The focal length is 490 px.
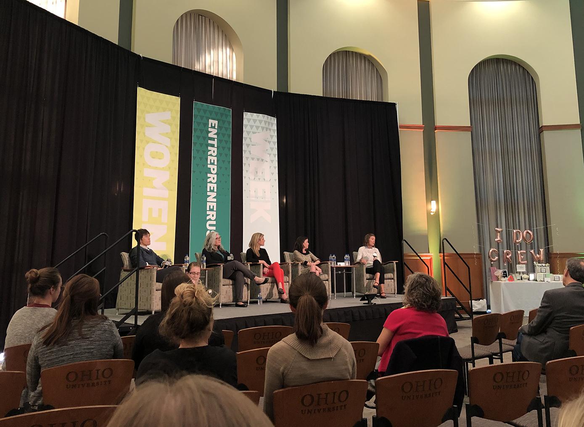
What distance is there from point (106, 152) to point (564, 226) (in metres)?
8.47

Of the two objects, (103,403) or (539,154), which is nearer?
(103,403)

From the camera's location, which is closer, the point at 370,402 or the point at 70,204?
the point at 370,402

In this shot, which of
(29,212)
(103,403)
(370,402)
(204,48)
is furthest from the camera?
(204,48)

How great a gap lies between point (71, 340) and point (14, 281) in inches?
140

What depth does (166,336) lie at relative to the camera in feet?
6.94

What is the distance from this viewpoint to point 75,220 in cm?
600

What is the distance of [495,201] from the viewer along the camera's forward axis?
392 inches

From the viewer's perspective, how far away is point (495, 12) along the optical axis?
33.5ft

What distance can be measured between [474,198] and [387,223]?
194 cm

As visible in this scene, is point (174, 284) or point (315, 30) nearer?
point (174, 284)

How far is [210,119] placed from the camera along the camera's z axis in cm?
791

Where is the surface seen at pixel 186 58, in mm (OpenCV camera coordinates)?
(-1748, -2564, 8117)

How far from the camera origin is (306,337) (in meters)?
2.00

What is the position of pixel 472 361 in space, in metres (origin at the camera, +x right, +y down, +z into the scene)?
(1.36, 1.11, 3.70)

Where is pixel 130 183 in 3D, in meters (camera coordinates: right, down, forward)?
(-2.24, -0.41, 6.85)

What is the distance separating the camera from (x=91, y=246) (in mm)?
6184

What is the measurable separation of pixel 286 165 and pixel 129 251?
126 inches

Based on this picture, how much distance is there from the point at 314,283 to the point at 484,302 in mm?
7654

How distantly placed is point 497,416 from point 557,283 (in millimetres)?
6291

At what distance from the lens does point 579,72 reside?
999cm

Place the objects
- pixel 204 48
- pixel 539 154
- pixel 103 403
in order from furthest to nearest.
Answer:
pixel 539 154 → pixel 204 48 → pixel 103 403

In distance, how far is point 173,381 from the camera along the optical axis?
525mm
